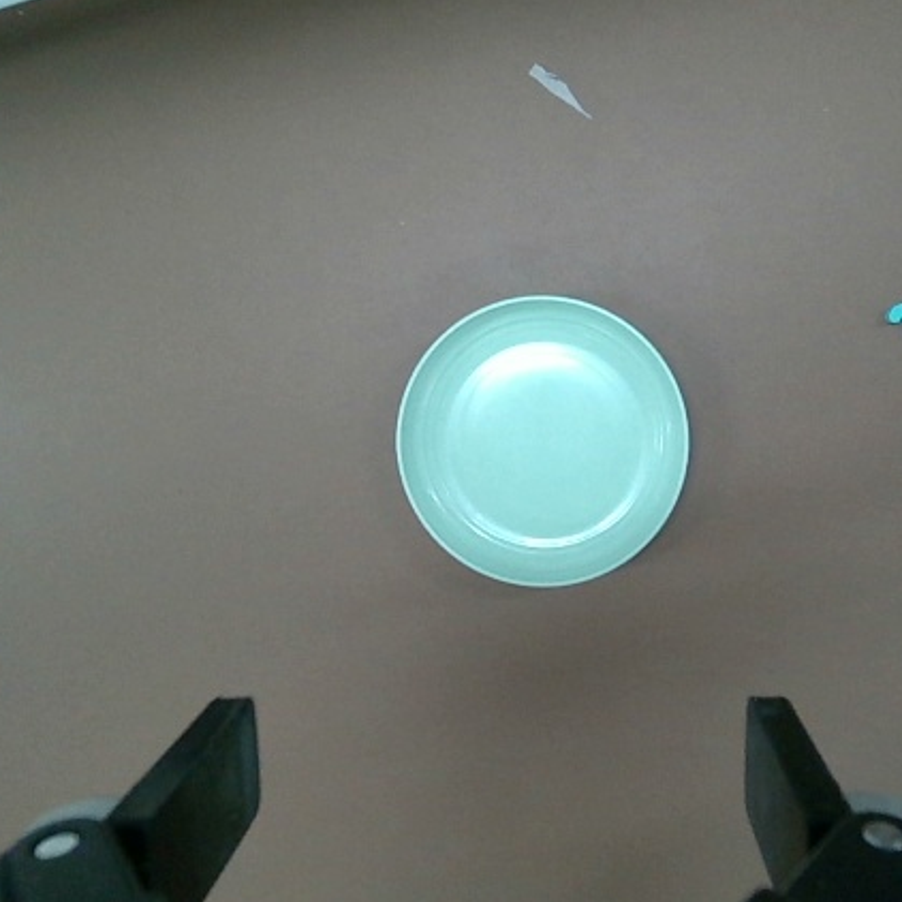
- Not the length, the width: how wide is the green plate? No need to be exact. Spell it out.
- twenty centimetres
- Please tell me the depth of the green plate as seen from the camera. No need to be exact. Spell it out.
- fifty-eight centimetres
